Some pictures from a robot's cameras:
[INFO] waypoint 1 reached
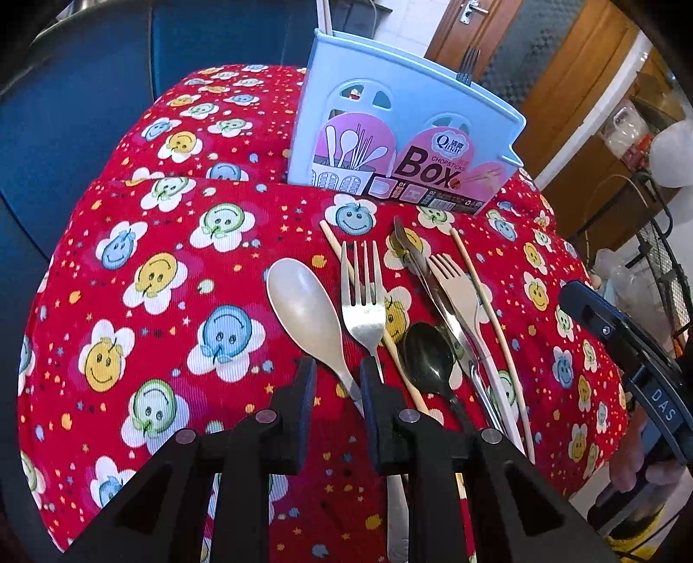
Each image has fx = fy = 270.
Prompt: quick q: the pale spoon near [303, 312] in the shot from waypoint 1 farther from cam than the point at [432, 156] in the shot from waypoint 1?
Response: No.

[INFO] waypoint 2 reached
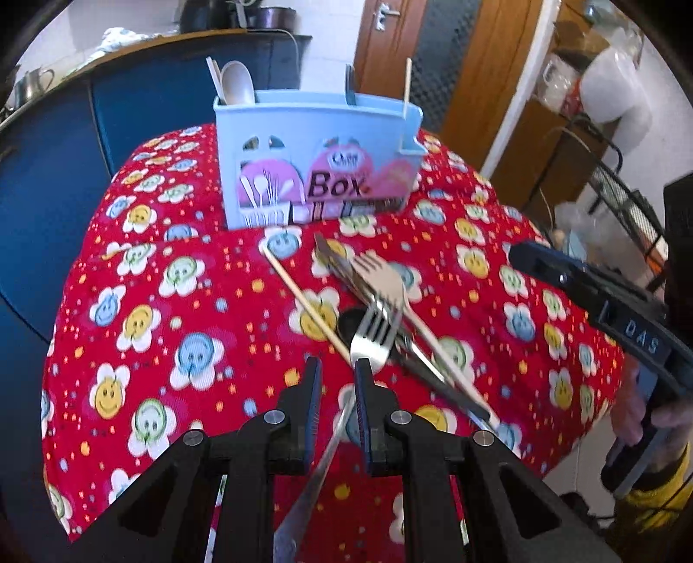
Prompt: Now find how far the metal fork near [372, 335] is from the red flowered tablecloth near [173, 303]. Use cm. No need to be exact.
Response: 14 centimeters.

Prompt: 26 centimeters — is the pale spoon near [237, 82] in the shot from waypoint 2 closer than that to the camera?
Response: Yes.

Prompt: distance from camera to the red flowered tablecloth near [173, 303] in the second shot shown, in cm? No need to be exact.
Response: 17 centimeters.

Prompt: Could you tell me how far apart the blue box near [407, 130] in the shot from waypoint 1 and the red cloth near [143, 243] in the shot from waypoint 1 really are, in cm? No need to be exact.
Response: 18 centimeters.

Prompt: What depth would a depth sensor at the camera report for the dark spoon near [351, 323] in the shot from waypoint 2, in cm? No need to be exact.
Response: 17 centimeters.

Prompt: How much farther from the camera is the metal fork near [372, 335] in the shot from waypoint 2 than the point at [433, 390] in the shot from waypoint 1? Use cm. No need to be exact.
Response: 3 centimeters.

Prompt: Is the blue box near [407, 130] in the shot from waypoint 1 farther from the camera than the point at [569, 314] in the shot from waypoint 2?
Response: No.

